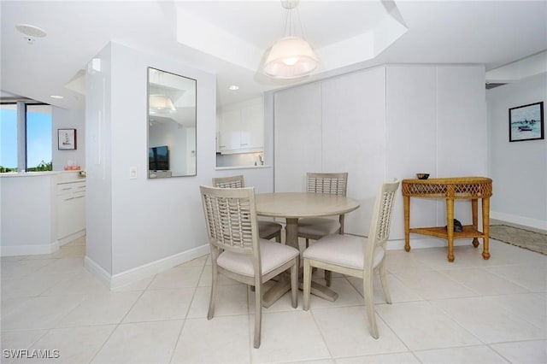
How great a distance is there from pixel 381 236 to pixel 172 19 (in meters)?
2.46

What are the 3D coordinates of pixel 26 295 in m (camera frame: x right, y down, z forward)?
(-2.12, 0.97, 2.07)

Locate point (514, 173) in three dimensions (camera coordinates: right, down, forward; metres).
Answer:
(4.17, -0.14, 4.18)

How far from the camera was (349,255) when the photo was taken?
5.31 feet

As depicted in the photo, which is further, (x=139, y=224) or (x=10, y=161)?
(x=10, y=161)

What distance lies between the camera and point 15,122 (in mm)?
4969

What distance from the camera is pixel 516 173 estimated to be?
4156 millimetres

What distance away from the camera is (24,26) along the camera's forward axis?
1.98 meters

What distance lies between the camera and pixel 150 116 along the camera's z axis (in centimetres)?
244

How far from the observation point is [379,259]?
5.52 ft

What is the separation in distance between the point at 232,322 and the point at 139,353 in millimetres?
570

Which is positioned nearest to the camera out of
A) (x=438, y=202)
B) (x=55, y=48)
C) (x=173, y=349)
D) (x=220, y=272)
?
(x=173, y=349)

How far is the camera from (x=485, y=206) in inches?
106

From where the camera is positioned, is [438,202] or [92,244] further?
[438,202]

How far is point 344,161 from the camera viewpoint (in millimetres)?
3359

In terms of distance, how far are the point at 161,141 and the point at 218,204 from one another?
139 centimetres

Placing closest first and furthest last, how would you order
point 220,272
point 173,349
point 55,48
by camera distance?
point 173,349, point 220,272, point 55,48

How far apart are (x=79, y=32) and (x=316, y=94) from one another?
2.74 metres

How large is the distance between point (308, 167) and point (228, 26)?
2.09m

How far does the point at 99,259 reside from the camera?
7.90ft

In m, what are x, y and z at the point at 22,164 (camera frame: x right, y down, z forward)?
(-5.10, -0.36, 4.92)

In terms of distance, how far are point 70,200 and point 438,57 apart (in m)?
5.30

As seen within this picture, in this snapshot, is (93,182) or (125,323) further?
(93,182)
